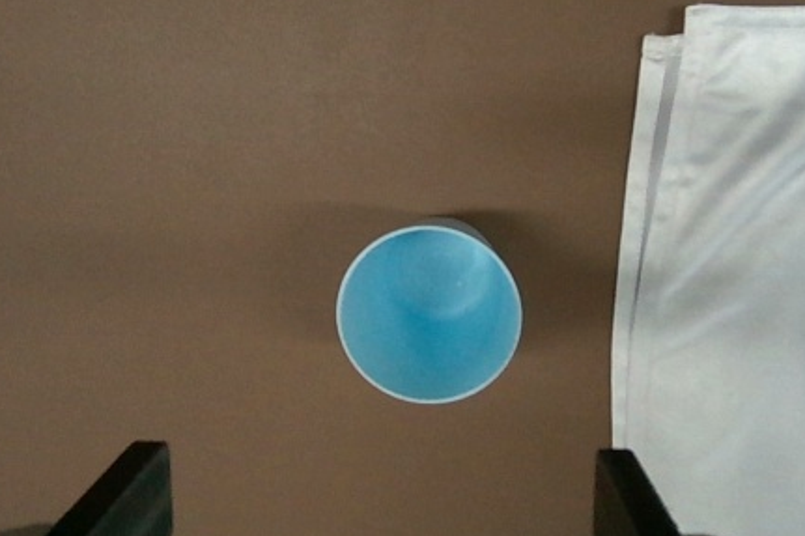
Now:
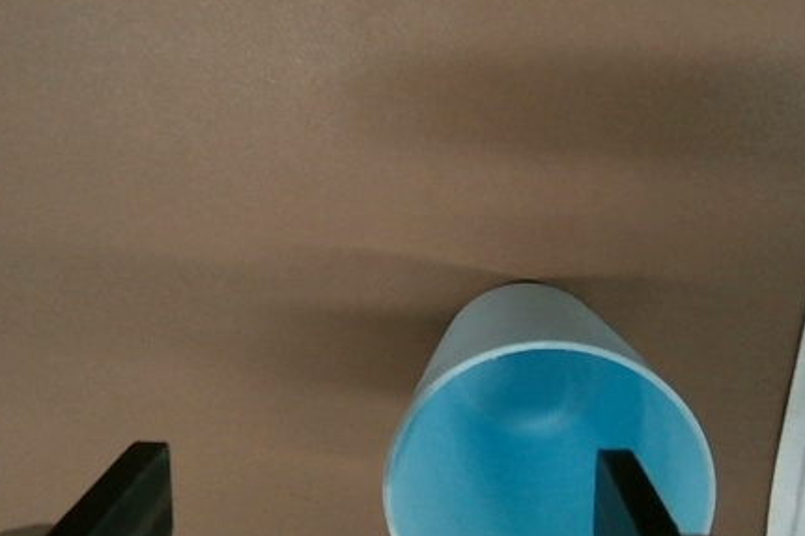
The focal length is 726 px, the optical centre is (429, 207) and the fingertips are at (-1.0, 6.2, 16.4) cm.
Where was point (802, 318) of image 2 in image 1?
[619, 232]
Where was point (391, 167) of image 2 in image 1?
[347, 146]
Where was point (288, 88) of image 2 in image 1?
[279, 100]
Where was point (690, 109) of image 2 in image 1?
[534, 98]
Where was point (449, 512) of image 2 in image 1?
[383, 347]
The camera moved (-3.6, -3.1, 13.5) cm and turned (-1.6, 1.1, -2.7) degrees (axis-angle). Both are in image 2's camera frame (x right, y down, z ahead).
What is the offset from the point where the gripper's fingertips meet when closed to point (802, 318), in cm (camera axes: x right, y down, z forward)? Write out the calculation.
Same point in image 1: (619, 232)
Lens distortion: small
Without the rotation = (619, 232) rotated by (1.6, -1.1, 2.7) degrees = (603, 220)
Shift in x = 603 − 802 = -199 px
Pixels from centre = 603 − 429 = 174 px
Depth = (focal length × move right − pixels from centre × move ahead) / shift = (726 × (-3.6) − 174 × 13.5) / (-199) = (-2613.6 − 2349) / (-199) = -4962.6 / (-199) = 24.9 cm
Right of the camera = (x − centre x) × depth / focal length = (802 − 429) × 24.9 / 726 = 12.8 cm
Down from the camera = (y − centre y) × depth / focal length = (318 − 207) × 24.9 / 726 = 3.8 cm
From the fingertips = (right, down, depth) − fingertips = (12.8, 3.8, 24.9) − (-1.0, 6.2, 16.4) = (13.8, -2.4, 8.5) cm
Between the fingers? no
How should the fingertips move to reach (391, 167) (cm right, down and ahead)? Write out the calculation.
Same point in image 1: (347, 146)
Lens distortion: small
Without the rotation = (347, 146) rotated by (1.6, -1.1, 2.7) degrees = (336, 121)
Shift in x = 336 − 391 = -55 px
Pixels from centre = 336 − 429 = -93 px
Depth = (focal length × move right − pixels from centre × move ahead) / shift = (726 × (-3.6) − (-93) × 13.5) / (-55) = (-2613.6 − (-1255.5)) / (-55) = -1358.1 / (-55) = 24.7 cm
Right of the camera = (x − centre x) × depth / focal length = (391 − 429) × 24.7 / 726 = -1.3 cm
Down from the camera = (y − centre y) × depth / focal length = (167 − 207) × 24.7 / 726 = -1.4 cm
From the fingertips = (right, down, depth) − fingertips = (-1.3, -1.4, 24.7) − (-1.0, 6.2, 16.4) = (-0.3, -7.6, 8.3) cm
Between the fingers? no
